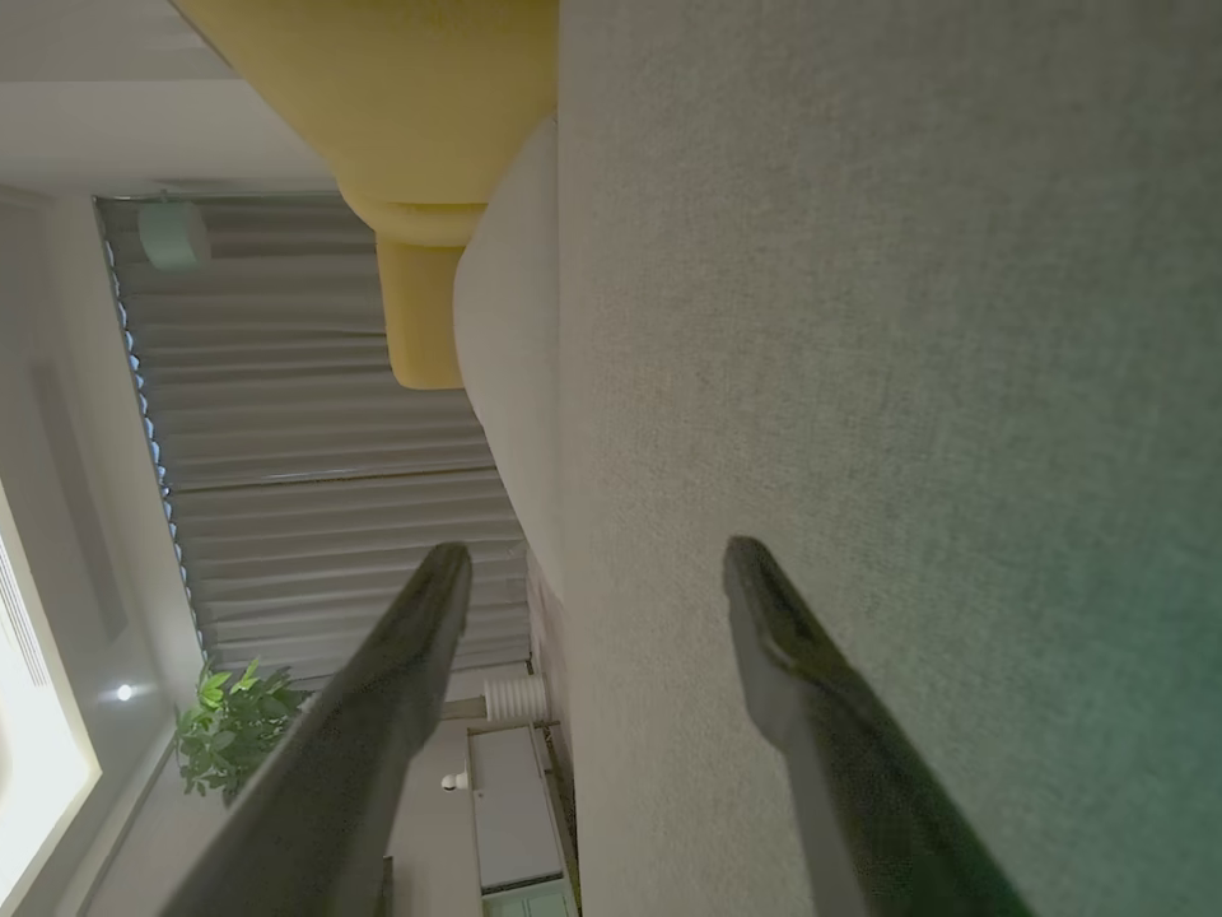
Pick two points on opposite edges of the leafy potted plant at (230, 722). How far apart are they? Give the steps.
Physical size ≈ 65.4 cm
Opposite edges: (186, 791), (259, 678)
Apparent size = √((259 - 186)² + (791 - 678)²) = 135 px
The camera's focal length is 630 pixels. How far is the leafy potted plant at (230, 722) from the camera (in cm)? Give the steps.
Distance = focal length · physical size / apparent size = 630 · 65.4 / 135 = 305.2 cm
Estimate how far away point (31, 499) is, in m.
2.843
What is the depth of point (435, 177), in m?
1.104
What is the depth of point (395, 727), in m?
0.076
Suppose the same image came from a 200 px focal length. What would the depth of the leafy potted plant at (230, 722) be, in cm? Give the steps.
Distance = focal length · physical size / apparent size = 200 · 65.4 / 135 = 96.9 cm
